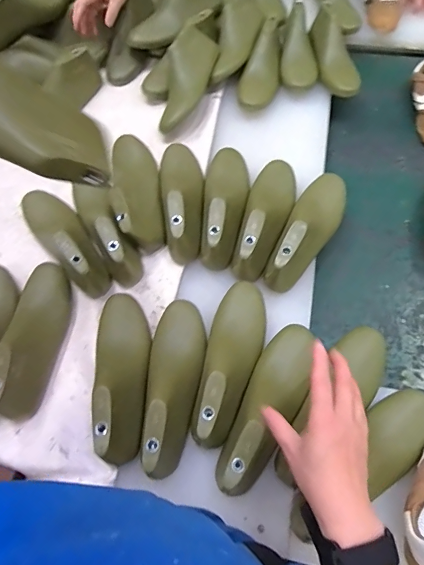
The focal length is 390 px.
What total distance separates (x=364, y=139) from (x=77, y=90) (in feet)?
2.079

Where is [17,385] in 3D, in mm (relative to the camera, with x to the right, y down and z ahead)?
(-273, 144, 548)

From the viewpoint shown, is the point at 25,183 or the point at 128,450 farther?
the point at 25,183

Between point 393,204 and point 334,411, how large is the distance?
22.37 inches

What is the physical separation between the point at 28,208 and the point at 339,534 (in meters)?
0.691

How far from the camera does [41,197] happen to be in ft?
2.409

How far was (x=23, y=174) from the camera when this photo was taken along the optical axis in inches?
31.02

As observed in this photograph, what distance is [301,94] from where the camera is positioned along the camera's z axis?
2.777ft

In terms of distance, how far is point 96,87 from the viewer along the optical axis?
0.889m

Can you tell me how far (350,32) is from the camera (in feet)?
3.031

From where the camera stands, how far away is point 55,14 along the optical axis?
2.857 feet

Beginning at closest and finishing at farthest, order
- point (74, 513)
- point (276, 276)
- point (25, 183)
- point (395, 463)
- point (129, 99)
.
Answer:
point (74, 513) < point (395, 463) < point (276, 276) < point (25, 183) < point (129, 99)

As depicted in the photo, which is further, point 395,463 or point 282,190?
point 282,190

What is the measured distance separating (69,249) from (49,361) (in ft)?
0.580

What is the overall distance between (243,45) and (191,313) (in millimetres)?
629

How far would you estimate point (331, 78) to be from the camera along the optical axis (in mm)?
841

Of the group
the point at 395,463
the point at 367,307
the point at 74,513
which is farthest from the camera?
the point at 367,307

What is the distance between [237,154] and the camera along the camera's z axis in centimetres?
75.3

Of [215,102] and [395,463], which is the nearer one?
[395,463]

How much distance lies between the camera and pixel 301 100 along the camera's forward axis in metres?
0.842

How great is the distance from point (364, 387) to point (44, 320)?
1.644 ft

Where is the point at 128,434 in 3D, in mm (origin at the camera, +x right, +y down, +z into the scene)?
(-110, 201, 519)

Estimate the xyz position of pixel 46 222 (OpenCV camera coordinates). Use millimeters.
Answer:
(-284, -103, 670)
